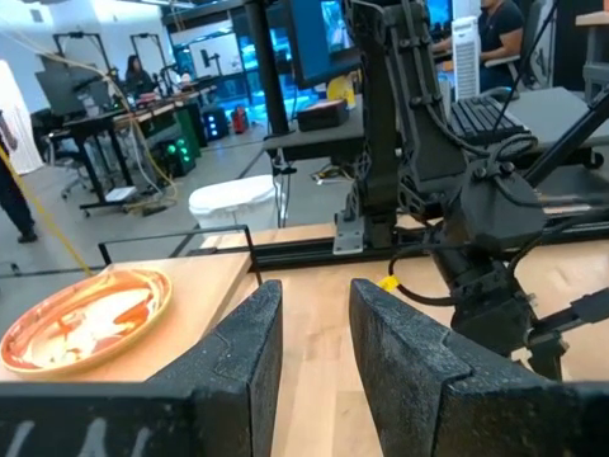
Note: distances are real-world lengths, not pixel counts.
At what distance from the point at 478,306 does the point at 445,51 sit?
11.162 ft

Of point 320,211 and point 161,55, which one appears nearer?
point 320,211

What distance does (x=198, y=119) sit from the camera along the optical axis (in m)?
5.33

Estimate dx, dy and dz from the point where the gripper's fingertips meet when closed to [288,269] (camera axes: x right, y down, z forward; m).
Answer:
(-0.033, 0.053, 0.620)

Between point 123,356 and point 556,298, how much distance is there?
0.52 m

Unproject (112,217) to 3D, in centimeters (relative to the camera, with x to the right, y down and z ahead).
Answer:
(-186.9, -10.4, 387.7)

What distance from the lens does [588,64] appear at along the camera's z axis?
2.89 m

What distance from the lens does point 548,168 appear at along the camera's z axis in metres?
0.61

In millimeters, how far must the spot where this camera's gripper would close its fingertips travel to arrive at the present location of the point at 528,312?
309

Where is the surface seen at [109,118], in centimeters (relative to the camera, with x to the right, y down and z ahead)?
(-188.2, -105.9, 385.2)

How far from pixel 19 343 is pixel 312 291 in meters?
0.40

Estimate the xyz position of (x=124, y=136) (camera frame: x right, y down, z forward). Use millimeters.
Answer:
(-1910, -977, 4254)

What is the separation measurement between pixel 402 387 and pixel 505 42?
361.8 cm

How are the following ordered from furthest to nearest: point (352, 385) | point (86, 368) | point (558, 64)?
1. point (558, 64)
2. point (352, 385)
3. point (86, 368)

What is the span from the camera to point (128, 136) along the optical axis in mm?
4271

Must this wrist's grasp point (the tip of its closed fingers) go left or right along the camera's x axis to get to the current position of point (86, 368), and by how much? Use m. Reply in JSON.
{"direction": "left", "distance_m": 0.182}

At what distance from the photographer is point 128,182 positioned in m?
4.30

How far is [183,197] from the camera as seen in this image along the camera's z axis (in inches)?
159.62

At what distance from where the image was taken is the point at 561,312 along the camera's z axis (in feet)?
1.17

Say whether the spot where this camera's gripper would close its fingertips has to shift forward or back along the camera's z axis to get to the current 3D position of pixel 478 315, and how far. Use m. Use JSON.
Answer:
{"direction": "forward", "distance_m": 0.239}

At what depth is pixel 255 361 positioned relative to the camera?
64mm

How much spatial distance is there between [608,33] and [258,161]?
10.271ft

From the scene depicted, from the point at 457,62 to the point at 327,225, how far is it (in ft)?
8.99

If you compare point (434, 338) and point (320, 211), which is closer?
point (434, 338)

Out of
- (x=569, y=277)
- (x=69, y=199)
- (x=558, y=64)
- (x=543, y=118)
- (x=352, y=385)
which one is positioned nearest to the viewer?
(x=352, y=385)

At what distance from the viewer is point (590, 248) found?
629 mm

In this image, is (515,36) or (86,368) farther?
(515,36)
